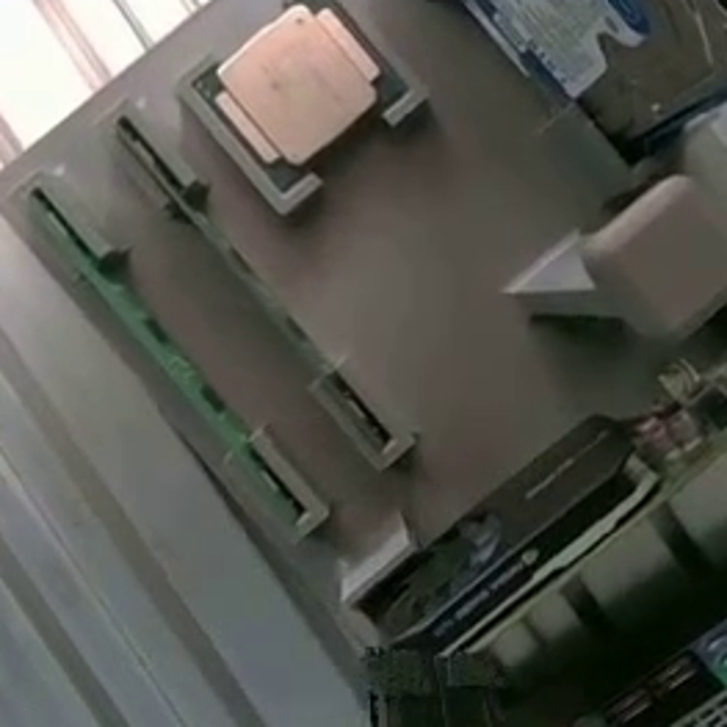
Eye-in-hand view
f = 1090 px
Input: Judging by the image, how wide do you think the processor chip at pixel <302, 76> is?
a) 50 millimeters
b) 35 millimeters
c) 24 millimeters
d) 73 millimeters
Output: a
